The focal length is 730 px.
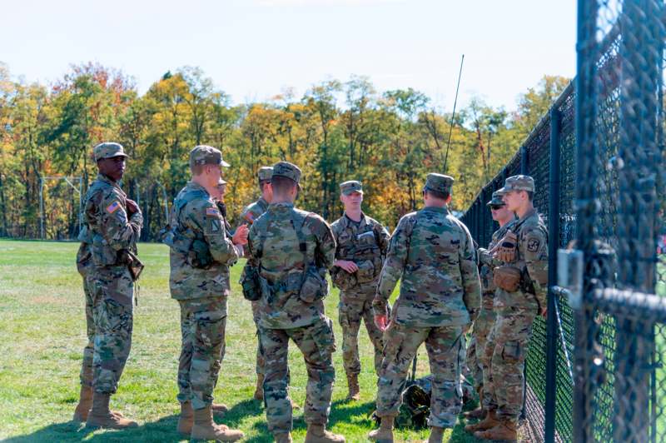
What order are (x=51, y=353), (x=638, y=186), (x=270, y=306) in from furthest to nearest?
1. (x=51, y=353)
2. (x=270, y=306)
3. (x=638, y=186)

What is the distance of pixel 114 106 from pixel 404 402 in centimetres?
6542

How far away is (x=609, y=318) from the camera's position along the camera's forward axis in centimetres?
381

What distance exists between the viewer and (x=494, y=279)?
607 cm

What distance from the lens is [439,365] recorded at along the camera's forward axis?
18.6 feet

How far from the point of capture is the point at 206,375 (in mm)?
6125

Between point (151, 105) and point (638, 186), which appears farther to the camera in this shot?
point (151, 105)

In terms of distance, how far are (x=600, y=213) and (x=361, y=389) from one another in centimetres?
571

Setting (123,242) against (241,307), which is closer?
(123,242)

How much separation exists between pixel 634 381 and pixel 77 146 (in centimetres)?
6543

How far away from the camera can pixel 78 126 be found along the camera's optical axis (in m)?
62.5

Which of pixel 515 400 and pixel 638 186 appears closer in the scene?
pixel 638 186

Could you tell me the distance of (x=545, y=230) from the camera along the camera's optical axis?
5.96 m

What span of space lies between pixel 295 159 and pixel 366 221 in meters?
53.7

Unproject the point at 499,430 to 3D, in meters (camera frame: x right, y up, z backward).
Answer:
(1.40, -1.76, -6.17)

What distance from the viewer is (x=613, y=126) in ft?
11.2

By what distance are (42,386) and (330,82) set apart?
174 feet

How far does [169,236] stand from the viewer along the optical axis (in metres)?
6.16

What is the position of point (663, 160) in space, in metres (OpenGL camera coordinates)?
(1.12, 0.21, -2.47)

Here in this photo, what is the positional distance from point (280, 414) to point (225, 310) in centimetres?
107

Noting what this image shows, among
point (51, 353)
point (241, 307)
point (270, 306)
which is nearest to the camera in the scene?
point (270, 306)

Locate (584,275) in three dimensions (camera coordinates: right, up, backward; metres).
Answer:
(0.73, -0.15, -2.11)

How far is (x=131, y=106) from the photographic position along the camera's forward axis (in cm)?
6400
